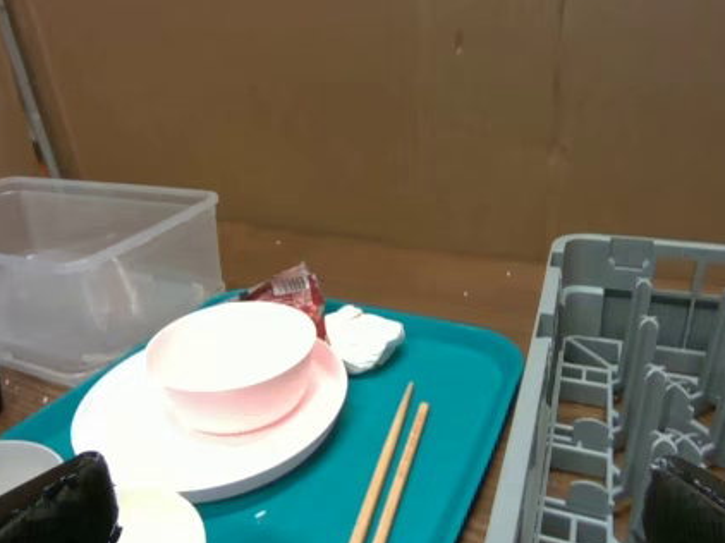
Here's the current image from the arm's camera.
fingertips → the plate at pixel 162,456: 0.311m.
fingertip-to-teal tray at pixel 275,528 distance: 0.245m.
